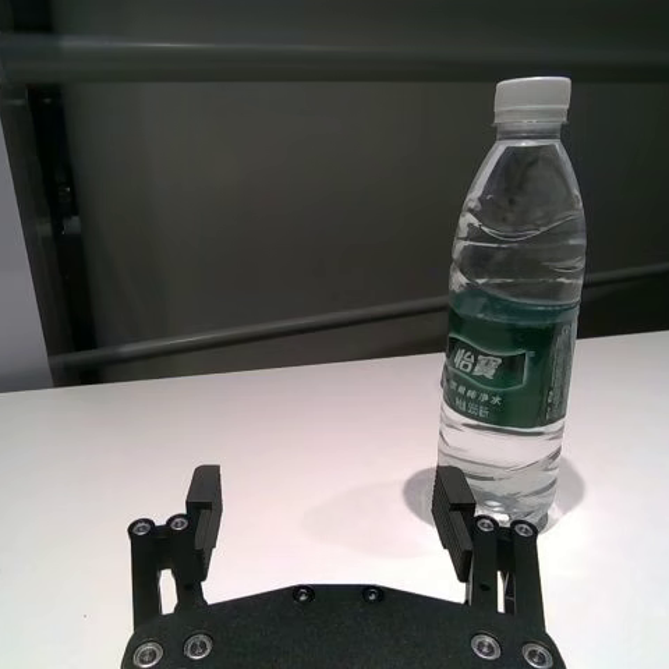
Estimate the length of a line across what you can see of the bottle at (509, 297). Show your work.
Actual size: about 5.6 cm
Edges: (449, 291), (577, 305)
Apparent size = sqrt((577 - 449)^2 + (305 - 291)^2) = 129 px
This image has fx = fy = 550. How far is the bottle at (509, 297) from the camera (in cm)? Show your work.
Distance from the camera = focal length * actual size / apparent size = 550 * 5.6 / 129 = 23.9 cm
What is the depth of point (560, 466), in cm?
34.3
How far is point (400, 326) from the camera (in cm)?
100.3
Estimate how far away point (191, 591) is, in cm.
13.3
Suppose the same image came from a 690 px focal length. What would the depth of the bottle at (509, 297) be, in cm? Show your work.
Distance from the camera = focal length * actual size / apparent size = 690 * 5.6 / 129 = 30.0 cm
